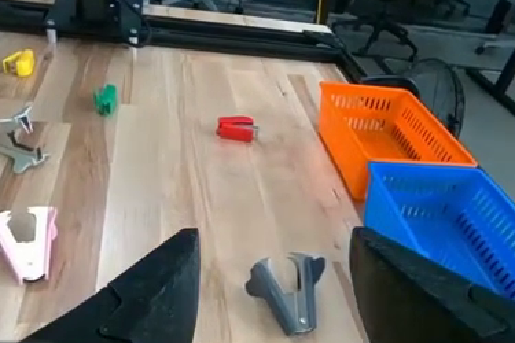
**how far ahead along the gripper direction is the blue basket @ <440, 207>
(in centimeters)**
about 27.9 centimeters

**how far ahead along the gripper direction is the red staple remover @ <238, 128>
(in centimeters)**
about 36.0 centimeters

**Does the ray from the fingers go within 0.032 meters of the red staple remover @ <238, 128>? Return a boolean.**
false

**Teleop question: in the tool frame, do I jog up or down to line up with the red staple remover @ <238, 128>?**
down

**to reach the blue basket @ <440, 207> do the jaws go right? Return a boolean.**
true

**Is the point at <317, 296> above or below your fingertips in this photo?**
below

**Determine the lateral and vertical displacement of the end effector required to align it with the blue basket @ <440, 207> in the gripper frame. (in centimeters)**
17.5 centimeters right, 12.3 centimeters down

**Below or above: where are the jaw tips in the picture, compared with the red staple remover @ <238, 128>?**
below

